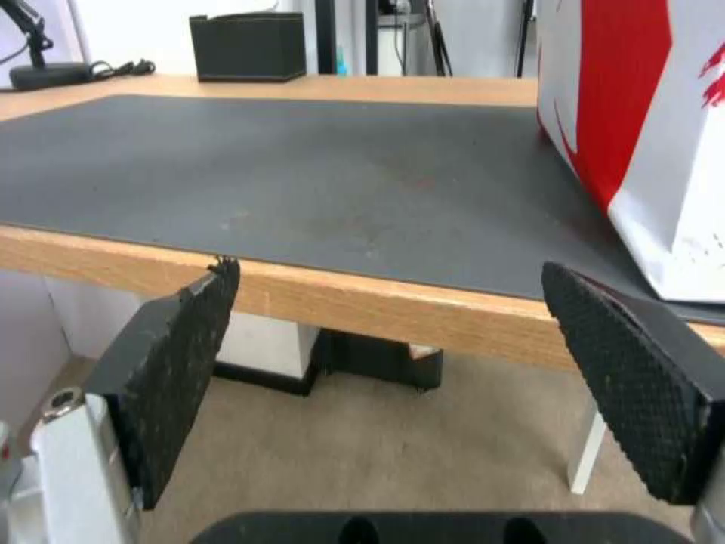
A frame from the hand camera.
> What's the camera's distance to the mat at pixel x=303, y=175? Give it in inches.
13.9 in
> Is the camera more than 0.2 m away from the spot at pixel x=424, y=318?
Yes
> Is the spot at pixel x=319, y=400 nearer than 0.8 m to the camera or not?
No
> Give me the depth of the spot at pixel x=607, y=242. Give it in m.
0.263 m
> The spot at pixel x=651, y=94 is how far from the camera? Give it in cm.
19.6 cm
